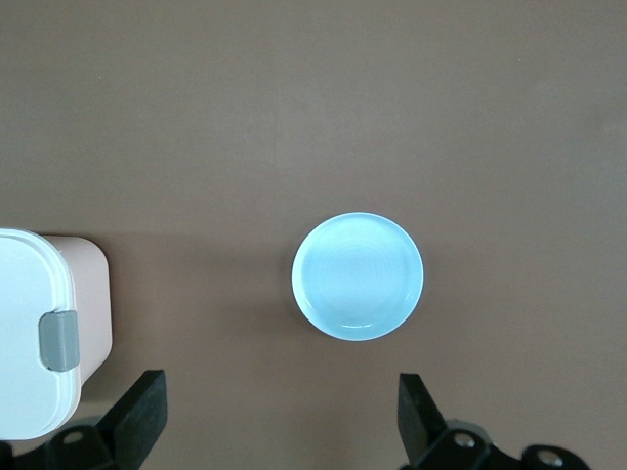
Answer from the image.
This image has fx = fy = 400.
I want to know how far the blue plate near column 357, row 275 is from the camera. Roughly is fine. Roughly 57 cm from the viewpoint.
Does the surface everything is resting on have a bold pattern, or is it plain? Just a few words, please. Plain, with no bold pattern.
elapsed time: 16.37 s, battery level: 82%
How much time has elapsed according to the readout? The elapsed time is 16.37 s.
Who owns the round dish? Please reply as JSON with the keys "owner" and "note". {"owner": null, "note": "The photo can't show who owns the dish."}
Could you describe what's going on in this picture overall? A round, light blue dish sits on a plain brownish-grey surface, seen from above. At the left edge is part of a pale container with a lid and a grey clasp, and two black gripper fingers reach in from the bottom.
